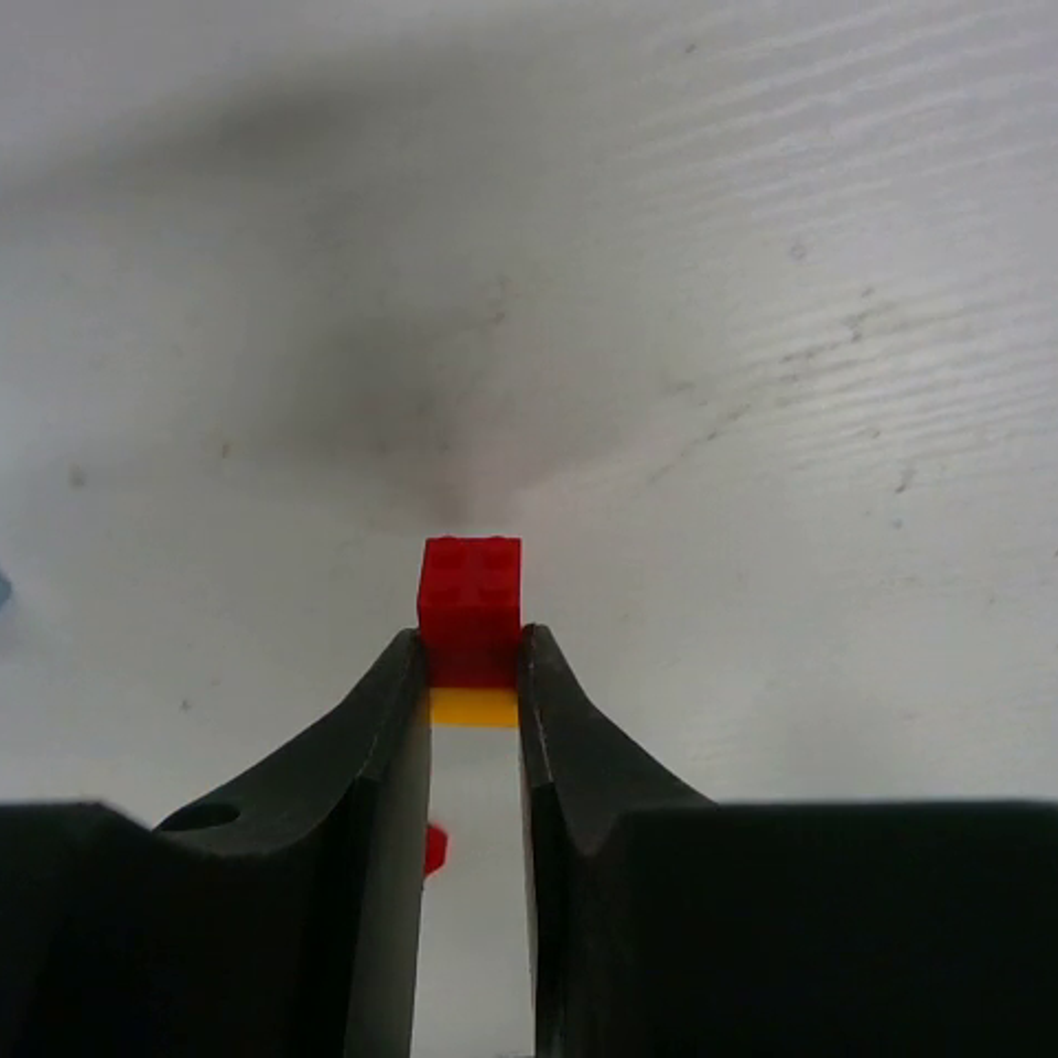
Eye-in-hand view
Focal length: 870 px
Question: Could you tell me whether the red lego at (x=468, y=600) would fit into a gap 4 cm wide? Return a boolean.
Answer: true

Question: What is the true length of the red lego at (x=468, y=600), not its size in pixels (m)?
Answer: 0.024 m

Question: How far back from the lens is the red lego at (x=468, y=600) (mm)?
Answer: 135 mm

